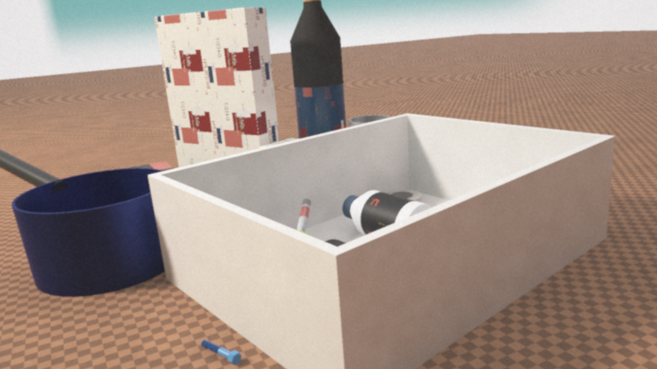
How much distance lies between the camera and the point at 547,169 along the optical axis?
0.484m

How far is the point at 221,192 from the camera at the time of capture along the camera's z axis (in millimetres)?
601

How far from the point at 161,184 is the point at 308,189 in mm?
209

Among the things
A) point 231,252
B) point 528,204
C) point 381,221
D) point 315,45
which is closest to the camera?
point 231,252

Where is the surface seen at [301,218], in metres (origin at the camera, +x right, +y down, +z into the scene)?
(-0.032, 0.039, 0.616)

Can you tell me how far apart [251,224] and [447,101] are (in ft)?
4.345

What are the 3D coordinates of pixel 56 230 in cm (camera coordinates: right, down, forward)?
(-27.5, 4.6, 53.8)

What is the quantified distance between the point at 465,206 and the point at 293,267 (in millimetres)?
142

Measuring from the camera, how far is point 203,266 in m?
0.496

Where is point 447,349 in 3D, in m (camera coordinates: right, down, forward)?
(0.096, 0.133, 0.425)

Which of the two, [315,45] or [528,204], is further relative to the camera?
[315,45]

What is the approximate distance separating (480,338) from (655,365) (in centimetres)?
12.6

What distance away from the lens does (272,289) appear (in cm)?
40.3

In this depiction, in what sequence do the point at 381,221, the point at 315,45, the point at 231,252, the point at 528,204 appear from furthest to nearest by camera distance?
the point at 315,45
the point at 381,221
the point at 528,204
the point at 231,252

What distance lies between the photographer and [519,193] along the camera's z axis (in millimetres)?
458

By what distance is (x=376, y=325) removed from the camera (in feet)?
1.198

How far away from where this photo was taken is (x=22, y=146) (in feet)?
4.641

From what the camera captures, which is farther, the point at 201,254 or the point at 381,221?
the point at 381,221

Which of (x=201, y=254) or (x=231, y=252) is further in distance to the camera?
(x=201, y=254)

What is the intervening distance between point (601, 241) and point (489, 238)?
234mm

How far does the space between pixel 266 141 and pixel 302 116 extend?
0.101 m

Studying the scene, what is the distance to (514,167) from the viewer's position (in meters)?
0.661

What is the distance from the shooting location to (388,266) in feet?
1.189
